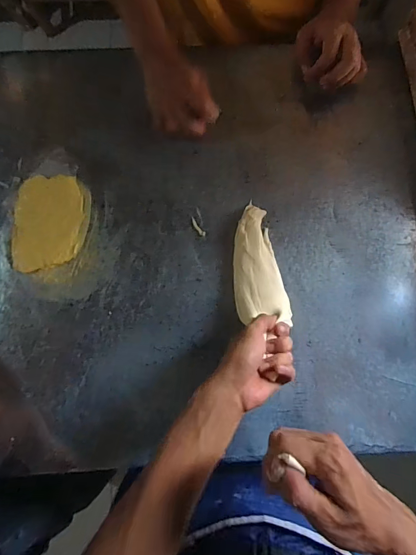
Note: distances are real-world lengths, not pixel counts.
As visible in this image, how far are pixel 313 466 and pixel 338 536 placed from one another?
0.177ft

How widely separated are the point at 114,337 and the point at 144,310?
53mm

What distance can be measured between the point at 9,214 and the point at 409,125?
624 millimetres

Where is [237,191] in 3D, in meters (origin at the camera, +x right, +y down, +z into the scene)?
(0.049, -0.135, 0.536)

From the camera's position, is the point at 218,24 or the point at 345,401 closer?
the point at 345,401

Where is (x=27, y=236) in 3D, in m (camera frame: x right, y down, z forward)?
(-0.254, -0.064, 0.547)

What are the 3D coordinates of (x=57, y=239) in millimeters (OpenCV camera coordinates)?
(-210, -60, 543)

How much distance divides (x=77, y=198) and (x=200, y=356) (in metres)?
0.295

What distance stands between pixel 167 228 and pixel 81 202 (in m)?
0.134

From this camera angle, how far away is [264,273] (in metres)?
0.495

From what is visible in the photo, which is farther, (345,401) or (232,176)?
(232,176)

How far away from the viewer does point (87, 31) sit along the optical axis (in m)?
1.792

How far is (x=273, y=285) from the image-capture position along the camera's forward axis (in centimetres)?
49.2

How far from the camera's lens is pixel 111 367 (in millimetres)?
524

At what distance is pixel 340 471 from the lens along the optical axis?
0.954ft

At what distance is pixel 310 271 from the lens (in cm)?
50.9

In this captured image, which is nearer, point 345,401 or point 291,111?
point 345,401

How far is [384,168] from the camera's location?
50.7 cm

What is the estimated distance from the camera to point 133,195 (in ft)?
1.808

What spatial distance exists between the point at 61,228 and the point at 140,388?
253 mm

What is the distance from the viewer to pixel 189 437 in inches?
15.30
